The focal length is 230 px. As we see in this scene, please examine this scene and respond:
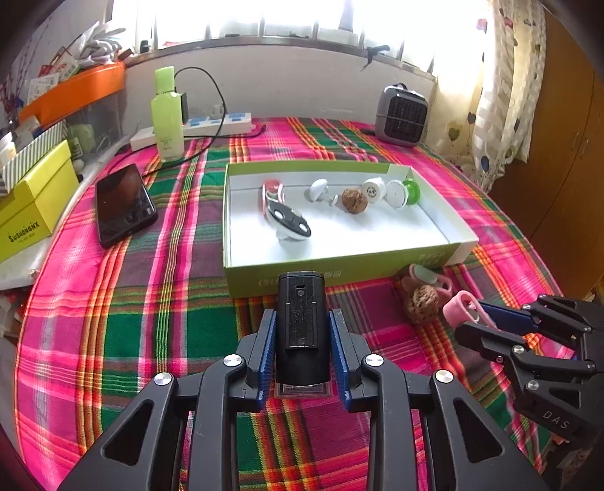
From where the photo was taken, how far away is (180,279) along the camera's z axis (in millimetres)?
170

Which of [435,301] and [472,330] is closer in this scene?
[472,330]

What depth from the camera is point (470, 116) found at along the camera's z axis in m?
0.526

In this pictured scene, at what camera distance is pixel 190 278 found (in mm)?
171

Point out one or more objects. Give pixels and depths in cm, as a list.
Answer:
- box [340, 264]: 15.9 cm
- block [301, 325]: 10.7 cm

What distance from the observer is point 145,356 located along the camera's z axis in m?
0.125

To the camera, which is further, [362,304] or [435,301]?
[362,304]

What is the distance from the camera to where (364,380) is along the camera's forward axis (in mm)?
72

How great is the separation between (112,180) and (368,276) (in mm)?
355

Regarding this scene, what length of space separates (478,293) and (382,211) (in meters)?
0.146

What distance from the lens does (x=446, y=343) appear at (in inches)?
6.05

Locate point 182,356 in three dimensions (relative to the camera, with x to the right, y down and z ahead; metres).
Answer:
(-0.080, 0.067, 0.131)

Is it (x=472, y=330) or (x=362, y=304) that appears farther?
(x=362, y=304)

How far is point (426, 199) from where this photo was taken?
0.264 m

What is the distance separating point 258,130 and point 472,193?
0.446 m

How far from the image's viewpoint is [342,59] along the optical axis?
46.2cm

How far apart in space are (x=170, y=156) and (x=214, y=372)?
1.148ft

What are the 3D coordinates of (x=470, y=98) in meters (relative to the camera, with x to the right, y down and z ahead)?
(0.541, -0.509, 0.463)
